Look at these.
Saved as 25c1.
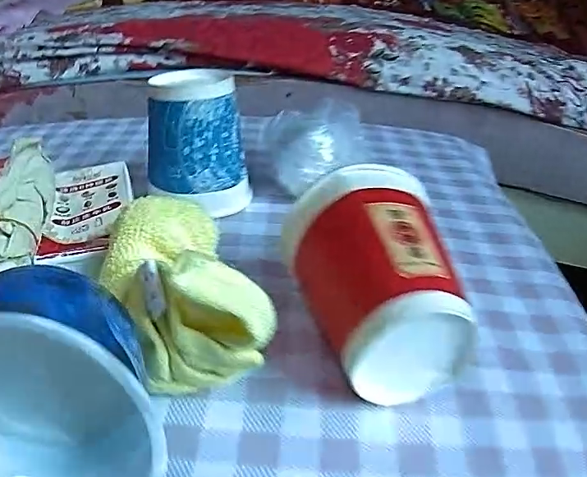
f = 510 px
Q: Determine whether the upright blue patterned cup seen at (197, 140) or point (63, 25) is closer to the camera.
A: the upright blue patterned cup seen at (197, 140)
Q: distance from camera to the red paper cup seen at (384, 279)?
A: It's roughly 0.174 m from the lens.
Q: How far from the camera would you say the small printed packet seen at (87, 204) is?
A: 0.259 m, roughly.
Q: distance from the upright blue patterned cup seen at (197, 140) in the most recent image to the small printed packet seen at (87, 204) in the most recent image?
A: roughly 0.076 m
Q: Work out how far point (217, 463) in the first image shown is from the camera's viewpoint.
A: 0.158 m, roughly.
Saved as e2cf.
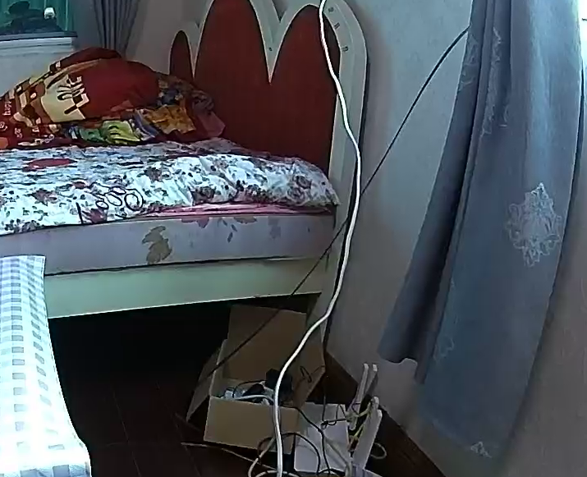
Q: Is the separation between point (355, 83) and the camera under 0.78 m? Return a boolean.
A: False
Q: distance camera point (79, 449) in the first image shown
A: Approximately 0.141 m.
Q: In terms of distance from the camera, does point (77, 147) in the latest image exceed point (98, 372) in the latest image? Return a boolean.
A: True
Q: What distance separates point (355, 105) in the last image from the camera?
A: That's 1.155 m.
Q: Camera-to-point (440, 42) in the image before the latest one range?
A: 0.604 m or so.
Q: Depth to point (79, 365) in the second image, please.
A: Looks like 1.205 m.
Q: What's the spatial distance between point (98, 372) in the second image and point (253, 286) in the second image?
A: Somewhere around 0.468 m.
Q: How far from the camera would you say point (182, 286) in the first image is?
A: It's about 0.137 m away.
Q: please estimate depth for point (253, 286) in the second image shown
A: It's roughly 1.158 m from the lens.
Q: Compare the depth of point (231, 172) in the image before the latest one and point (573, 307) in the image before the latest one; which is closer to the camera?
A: Point (573, 307) in the image before the latest one is closer to the camera.
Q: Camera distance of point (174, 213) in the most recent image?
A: That's 1.008 m.
